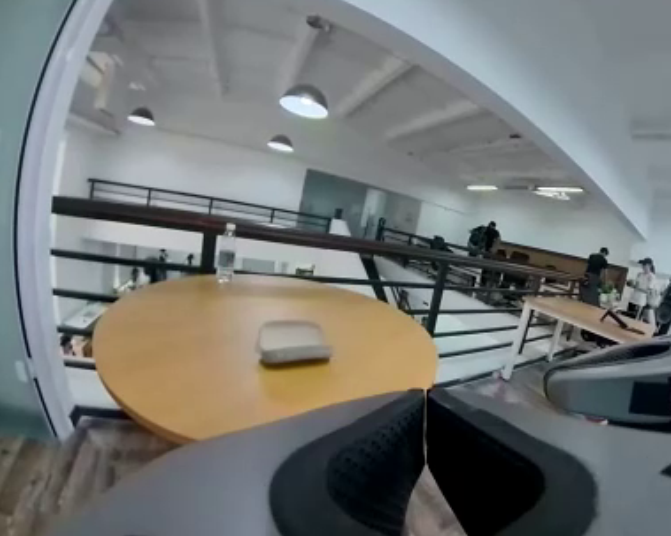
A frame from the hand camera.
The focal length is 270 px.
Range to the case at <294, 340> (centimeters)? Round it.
64

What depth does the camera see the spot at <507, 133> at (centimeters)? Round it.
414

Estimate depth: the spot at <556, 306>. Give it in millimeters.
1706

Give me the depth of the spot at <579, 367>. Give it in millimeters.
115

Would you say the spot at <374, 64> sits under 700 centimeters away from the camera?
Yes.

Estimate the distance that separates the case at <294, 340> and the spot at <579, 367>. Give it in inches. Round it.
23

